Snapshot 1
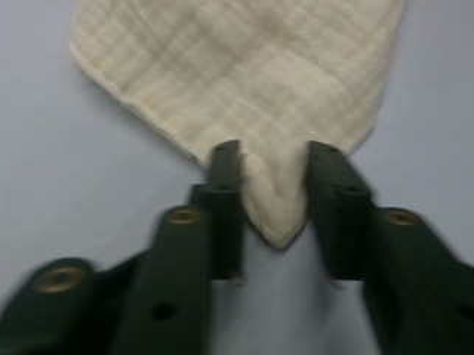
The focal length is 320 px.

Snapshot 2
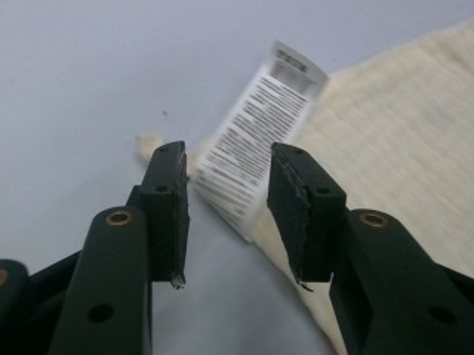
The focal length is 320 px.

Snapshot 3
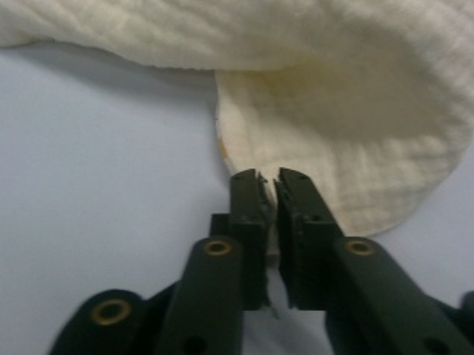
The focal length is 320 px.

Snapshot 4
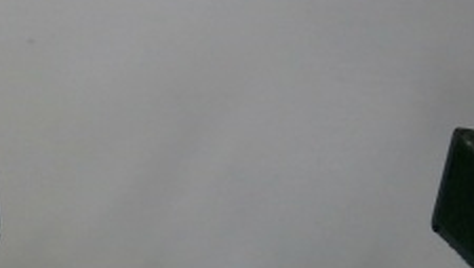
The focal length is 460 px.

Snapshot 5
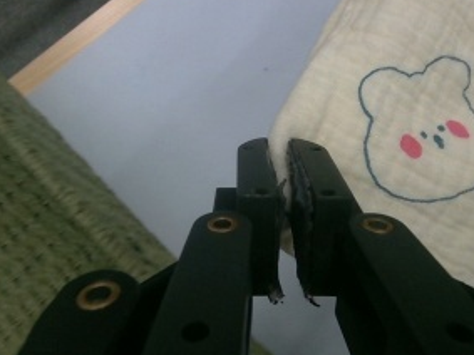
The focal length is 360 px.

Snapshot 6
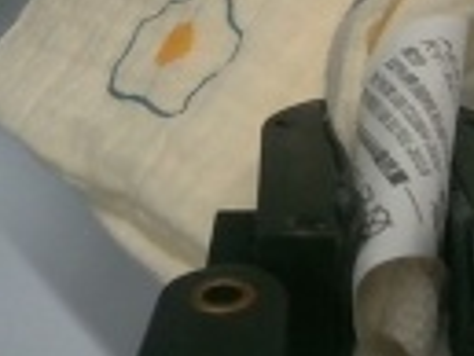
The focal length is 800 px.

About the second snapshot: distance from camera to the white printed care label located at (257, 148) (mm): 148
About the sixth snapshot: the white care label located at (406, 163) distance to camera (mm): 86
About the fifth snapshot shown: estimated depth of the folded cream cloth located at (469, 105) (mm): 183
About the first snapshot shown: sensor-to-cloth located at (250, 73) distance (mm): 121
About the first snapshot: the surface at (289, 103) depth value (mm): 111
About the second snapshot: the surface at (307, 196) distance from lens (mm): 82
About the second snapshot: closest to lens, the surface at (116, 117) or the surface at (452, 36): surface at (116, 117)
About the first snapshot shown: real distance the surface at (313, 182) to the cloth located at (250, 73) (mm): 52
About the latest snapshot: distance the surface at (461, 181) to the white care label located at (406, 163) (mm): 6
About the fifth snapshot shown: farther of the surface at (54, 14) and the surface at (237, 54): surface at (54, 14)
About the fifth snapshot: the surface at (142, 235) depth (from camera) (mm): 217
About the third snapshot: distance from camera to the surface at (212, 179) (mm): 125
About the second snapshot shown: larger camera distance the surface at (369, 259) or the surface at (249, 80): surface at (249, 80)
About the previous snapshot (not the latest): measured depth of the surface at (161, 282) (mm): 73
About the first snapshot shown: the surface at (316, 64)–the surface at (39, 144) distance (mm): 109
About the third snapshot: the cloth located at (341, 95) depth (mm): 106
